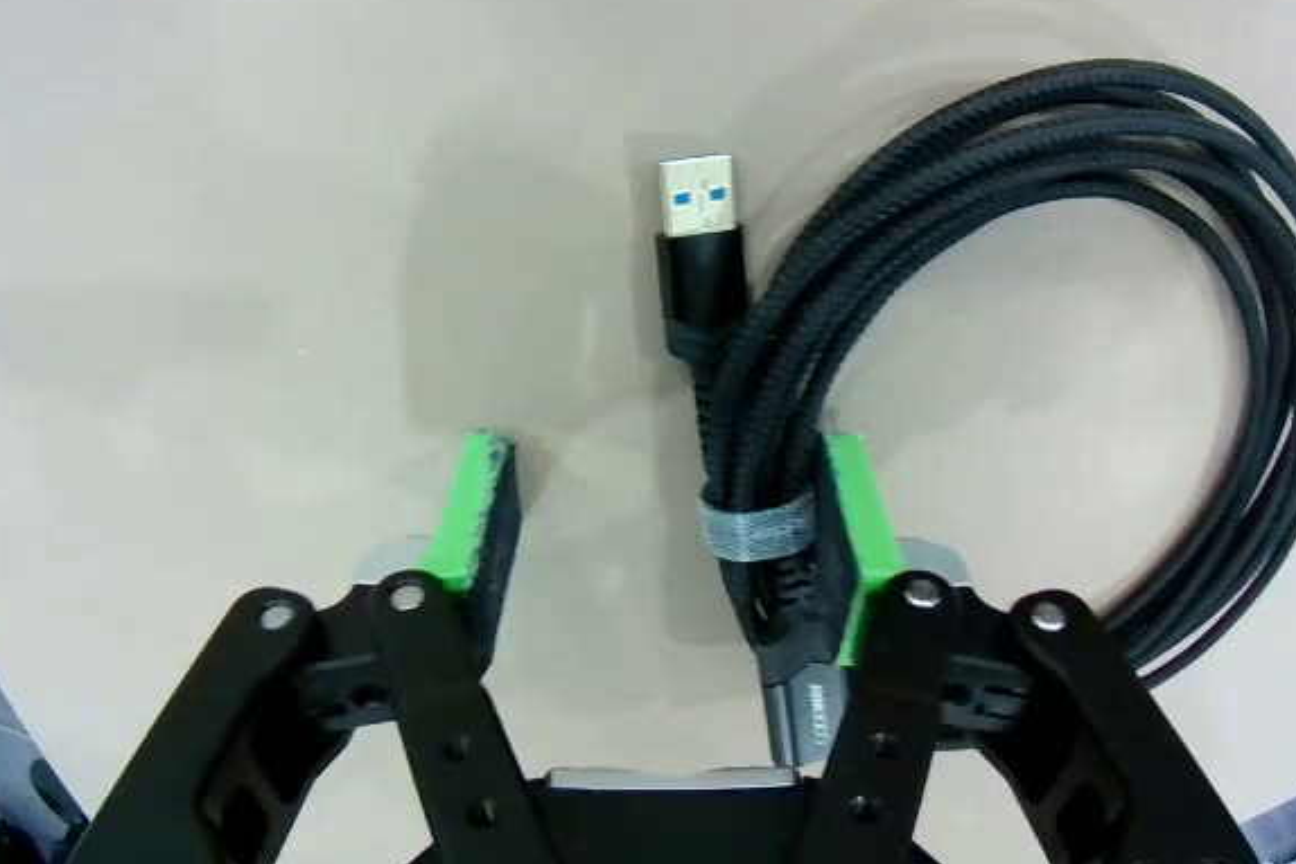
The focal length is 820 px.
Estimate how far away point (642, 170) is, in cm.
13.3
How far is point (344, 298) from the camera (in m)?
0.14
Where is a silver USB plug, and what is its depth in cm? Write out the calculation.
Position in the image: (698, 204)
Edge pixels: (694, 158), (700, 233)
Size in the image = √((700 - 694)² + (233 - 158)²) = 75 px
Actual size ≈ 1.2 cm
Distance = focal length · actual size / size in the image = 820 · 1.2 / 75 = 13.1 cm
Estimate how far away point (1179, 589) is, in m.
0.16
